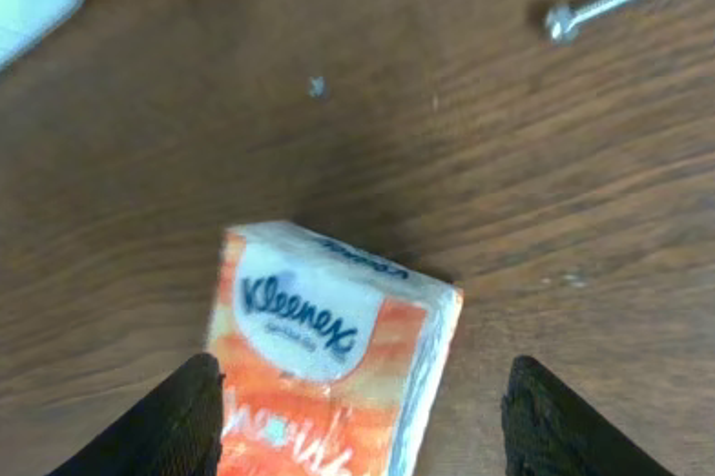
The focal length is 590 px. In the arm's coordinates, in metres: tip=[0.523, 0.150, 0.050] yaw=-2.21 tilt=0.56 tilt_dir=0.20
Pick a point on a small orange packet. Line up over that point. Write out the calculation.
Small orange packet: pixel (332, 325)
Where the gripper would land: (407, 340)
Offset right in the image: about -0.016 m
Offset up in the image: about 0.002 m
Image right, in the arm's axes = (cos(yaw), sin(yaw)) = (cos(-2.21), sin(-2.21)) = (-0.597, -0.803)
Image up, in the arm's axes = (-sin(yaw), cos(yaw)) = (0.803, -0.597)
Move = offset right * image right + offset up * image up = -0.016 * (-0.597, -0.803) + 0.002 * (0.803, -0.597) = (0.011, 0.012) m
Target = tip + move = (0.523, 0.150) + (0.011, 0.012) = (0.534, 0.162) m
Length of the move = sqrt(0.011^2 + 0.012^2) = 0.016 m
Lined up already (within 0.02 m)? 0.016 < 0.02, so yes
